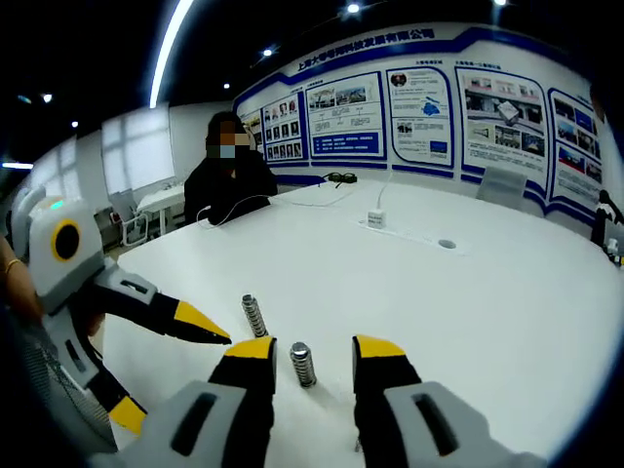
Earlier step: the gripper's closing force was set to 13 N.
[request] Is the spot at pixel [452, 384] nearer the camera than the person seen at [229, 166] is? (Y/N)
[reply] Y
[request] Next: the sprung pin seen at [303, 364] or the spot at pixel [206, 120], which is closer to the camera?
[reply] sprung pin seen at [303, 364]
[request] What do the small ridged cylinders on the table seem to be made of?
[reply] They seem to be made of metal.
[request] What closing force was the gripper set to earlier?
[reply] The gripper's closing force was set to 13 N.
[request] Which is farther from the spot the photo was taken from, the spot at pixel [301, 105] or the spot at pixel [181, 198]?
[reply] spot at pixel [301, 105]
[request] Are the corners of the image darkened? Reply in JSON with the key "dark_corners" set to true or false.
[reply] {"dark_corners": true}
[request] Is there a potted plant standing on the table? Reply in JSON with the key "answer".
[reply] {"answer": "no"}
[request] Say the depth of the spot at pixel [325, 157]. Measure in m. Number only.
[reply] 2.66
